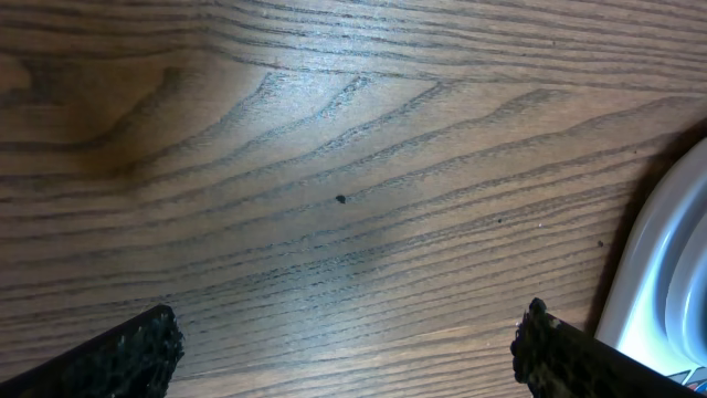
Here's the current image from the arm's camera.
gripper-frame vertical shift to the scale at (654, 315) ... 0.07 meters down
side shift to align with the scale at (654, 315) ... 0.16 meters to the right
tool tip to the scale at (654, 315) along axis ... 0.08 meters
